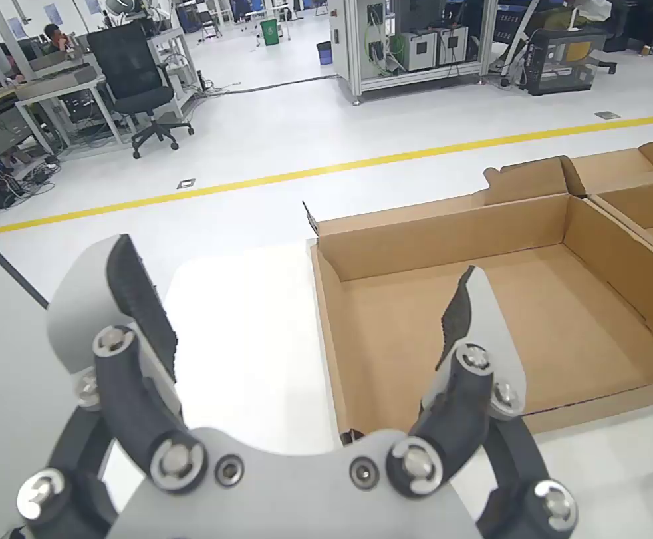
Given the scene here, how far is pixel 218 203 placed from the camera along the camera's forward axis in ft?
6.357

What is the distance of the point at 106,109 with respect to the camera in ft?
9.145

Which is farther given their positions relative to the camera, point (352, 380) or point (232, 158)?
point (232, 158)

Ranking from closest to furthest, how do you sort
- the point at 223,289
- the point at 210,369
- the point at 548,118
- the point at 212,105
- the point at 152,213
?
the point at 210,369 → the point at 223,289 → the point at 152,213 → the point at 548,118 → the point at 212,105

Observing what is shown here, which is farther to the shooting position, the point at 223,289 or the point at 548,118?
the point at 548,118

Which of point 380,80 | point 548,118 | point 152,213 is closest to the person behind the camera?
point 152,213

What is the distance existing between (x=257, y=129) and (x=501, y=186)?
262.8 cm

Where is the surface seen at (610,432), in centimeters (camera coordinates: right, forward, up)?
(22.7, 26.2, -13.0)

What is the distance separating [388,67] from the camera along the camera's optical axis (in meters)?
2.796

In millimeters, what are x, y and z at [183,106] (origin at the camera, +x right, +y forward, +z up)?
(-1635, 3369, 1862)

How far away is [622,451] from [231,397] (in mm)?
335

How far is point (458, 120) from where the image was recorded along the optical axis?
7.734 feet

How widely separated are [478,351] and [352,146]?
2.360 metres

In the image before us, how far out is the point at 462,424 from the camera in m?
0.072

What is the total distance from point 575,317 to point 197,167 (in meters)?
2.519

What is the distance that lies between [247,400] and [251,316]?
107 millimetres

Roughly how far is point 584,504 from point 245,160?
245.3 cm

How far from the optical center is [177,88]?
3.135m

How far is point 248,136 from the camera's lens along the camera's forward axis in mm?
2651

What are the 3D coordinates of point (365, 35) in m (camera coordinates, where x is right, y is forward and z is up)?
(0.337, 2.556, 1.968)

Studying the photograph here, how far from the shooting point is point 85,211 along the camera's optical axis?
2094mm

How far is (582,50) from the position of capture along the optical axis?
243.3 centimetres
